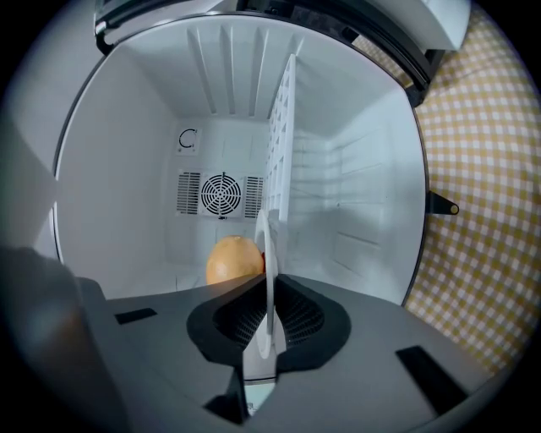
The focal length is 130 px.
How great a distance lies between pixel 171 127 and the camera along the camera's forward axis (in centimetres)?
19.4

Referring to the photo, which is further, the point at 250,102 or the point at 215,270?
the point at 250,102

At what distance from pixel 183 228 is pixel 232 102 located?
27.1cm

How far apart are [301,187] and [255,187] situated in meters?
0.105

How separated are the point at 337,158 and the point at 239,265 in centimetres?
30.0

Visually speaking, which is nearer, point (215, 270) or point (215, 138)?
point (215, 270)

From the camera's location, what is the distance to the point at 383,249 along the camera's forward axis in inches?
6.03

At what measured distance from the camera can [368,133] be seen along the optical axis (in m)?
0.177

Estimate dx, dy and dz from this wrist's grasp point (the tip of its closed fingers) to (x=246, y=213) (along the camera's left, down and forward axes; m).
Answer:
(0.046, -0.053, 0.158)

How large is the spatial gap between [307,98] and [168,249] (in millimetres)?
405

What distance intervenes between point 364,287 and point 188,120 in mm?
476

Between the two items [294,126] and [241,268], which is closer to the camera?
[241,268]

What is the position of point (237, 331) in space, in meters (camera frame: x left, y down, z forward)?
(0.021, 0.073, 0.062)

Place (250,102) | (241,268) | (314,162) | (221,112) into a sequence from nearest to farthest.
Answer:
(241,268)
(250,102)
(221,112)
(314,162)

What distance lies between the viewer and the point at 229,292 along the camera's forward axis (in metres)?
0.069

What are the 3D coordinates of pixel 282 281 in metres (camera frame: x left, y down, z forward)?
(-0.009, 0.052, 0.091)

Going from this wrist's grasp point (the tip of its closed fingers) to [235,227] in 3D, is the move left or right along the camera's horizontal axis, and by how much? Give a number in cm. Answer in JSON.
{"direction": "left", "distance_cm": 6.9}

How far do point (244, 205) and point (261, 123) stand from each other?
18.7cm

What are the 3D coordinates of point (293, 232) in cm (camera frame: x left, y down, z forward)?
(-5.1, 4.5, 29.0)

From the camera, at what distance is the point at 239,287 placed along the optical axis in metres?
0.077

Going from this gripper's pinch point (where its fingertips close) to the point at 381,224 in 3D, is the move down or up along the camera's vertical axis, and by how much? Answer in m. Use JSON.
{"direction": "up", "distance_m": 0.036}

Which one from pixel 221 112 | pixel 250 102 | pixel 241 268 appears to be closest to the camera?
pixel 241 268

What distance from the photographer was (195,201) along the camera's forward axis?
0.242 m

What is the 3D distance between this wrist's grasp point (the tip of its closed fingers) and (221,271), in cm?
4.3

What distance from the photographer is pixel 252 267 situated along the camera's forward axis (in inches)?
4.59

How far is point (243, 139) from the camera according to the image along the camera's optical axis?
25.0 centimetres

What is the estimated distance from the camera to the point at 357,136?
20.3cm
